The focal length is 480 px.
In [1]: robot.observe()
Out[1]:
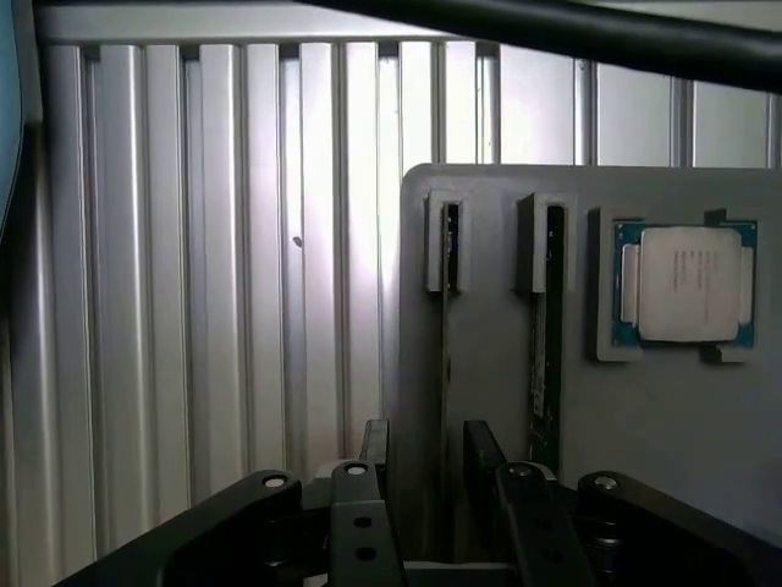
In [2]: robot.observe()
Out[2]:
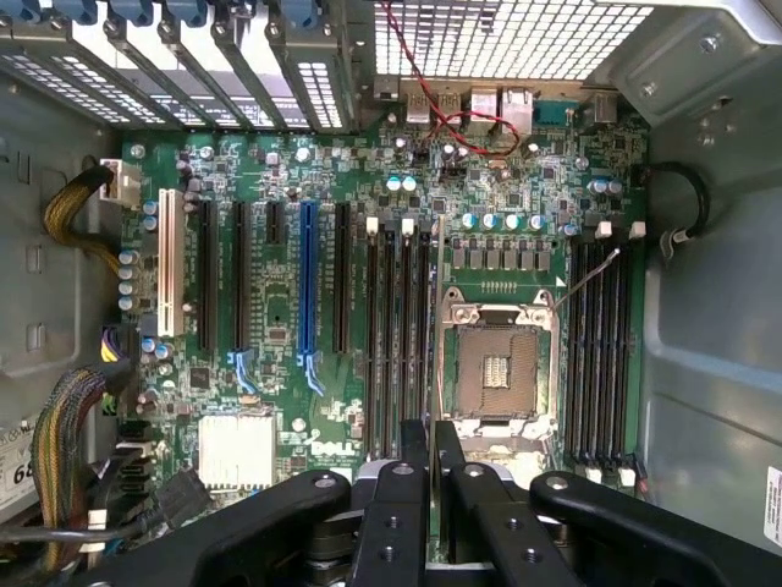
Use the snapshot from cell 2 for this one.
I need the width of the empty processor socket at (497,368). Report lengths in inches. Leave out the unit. 1.9
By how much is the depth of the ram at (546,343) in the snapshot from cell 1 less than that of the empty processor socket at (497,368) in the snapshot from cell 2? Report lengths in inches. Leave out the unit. 4.8
